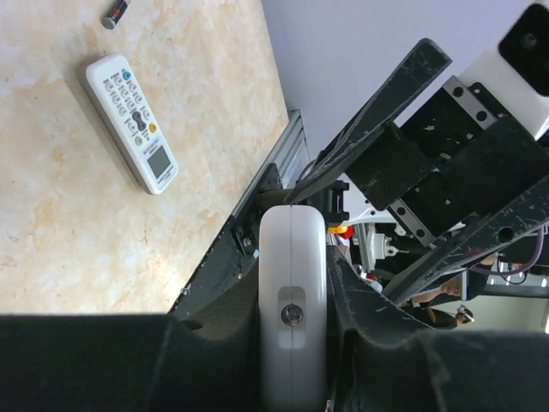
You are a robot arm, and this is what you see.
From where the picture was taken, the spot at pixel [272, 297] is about 8.7 cm away.
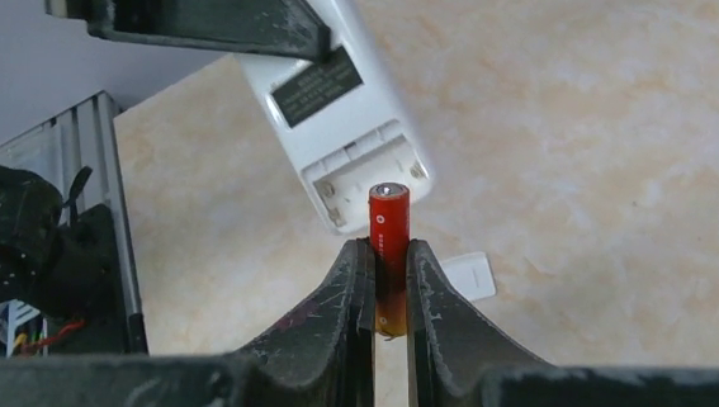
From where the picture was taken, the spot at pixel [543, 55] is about 51.2 cm away.
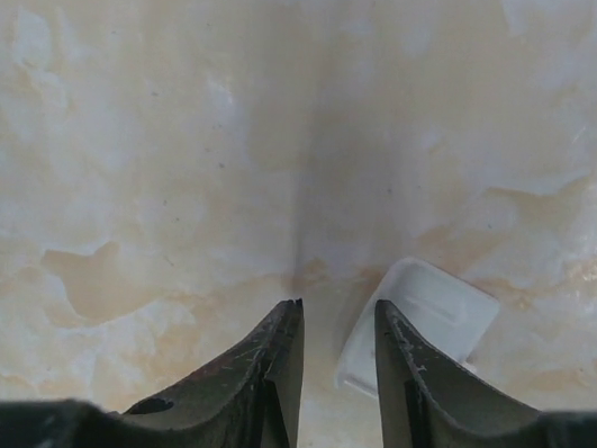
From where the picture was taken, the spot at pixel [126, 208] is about 16.5 cm away.
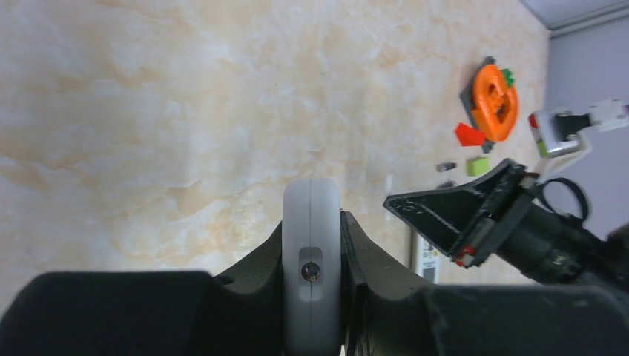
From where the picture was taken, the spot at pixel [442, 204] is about 29.7 cm away.
